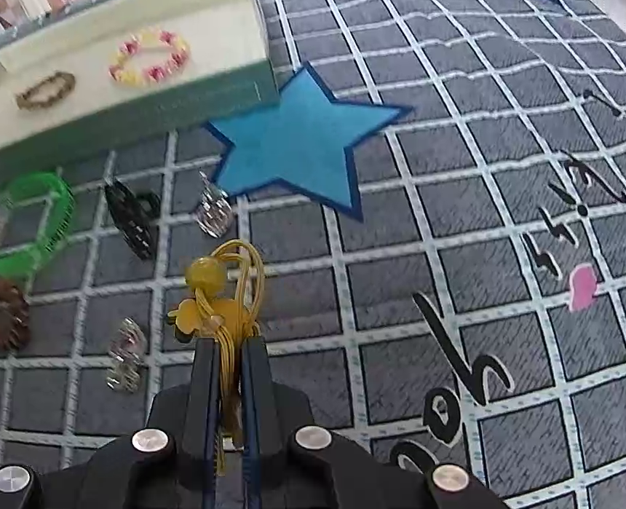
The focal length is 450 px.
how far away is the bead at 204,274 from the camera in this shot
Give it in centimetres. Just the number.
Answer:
13
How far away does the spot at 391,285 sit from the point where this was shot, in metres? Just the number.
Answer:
0.19
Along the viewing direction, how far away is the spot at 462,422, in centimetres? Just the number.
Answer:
16
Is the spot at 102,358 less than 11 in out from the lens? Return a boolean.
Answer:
true
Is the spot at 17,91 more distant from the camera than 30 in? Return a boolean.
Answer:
false
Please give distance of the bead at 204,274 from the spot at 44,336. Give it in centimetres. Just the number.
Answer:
13
